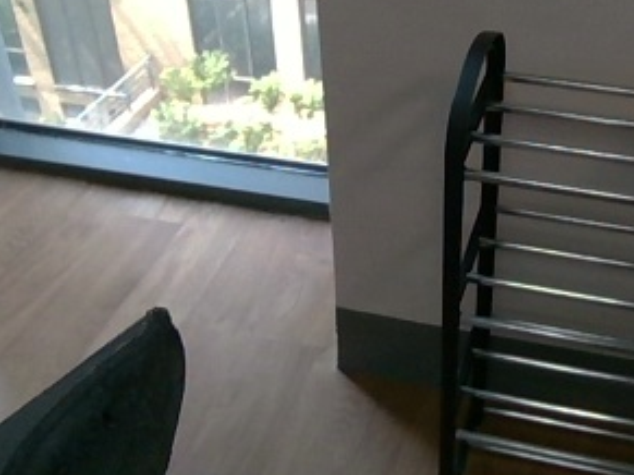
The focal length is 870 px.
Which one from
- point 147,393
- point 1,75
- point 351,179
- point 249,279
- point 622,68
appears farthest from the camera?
point 1,75

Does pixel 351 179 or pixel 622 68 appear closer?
pixel 622 68

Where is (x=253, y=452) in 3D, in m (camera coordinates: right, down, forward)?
(-0.071, 0.253, 1.079)

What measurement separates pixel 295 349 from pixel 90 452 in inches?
44.63

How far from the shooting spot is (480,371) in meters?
0.947

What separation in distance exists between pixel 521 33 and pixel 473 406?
43.8 cm

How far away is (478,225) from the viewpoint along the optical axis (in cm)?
82.0

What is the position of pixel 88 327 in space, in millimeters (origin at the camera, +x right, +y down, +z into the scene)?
(-330, 130, 1354)

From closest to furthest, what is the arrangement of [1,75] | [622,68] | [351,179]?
[622,68] → [351,179] → [1,75]

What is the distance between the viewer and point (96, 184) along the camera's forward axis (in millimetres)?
1672

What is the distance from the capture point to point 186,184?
161.1 cm

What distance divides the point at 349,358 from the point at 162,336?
1037mm

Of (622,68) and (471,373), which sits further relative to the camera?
(471,373)

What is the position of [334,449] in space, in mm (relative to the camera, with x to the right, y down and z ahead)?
(24, 250, 1062)

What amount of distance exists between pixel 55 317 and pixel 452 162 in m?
0.884

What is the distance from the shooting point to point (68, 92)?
1751 mm

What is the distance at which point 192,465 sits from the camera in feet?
3.535

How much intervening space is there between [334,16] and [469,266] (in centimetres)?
27.1

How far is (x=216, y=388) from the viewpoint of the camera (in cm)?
117.4

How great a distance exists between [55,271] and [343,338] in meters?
0.582

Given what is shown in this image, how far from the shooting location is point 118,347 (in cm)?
9.5

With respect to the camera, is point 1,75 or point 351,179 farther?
point 1,75

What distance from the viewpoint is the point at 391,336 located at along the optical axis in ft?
3.498
